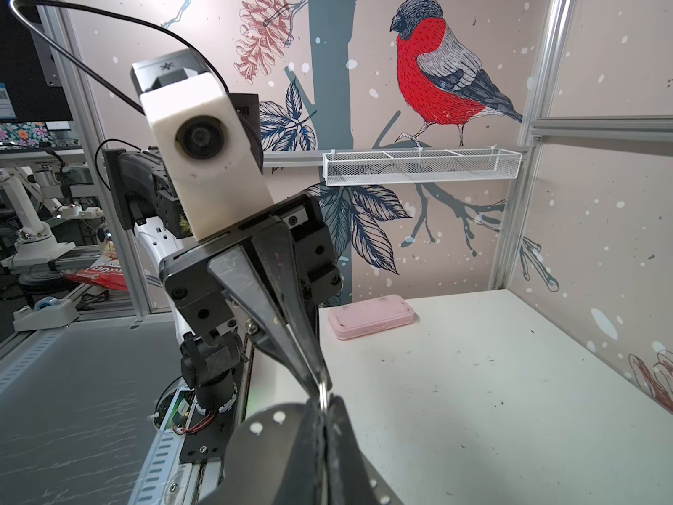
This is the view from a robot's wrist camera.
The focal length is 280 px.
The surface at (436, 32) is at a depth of 635 mm.
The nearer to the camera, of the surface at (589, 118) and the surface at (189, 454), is the surface at (189, 454).
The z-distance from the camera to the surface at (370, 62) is 635 mm.
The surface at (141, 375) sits 555 mm from the camera.
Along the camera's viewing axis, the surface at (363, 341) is 648 mm out.
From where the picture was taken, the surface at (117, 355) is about 604 mm away.
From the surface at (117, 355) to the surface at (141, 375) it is 104 mm.
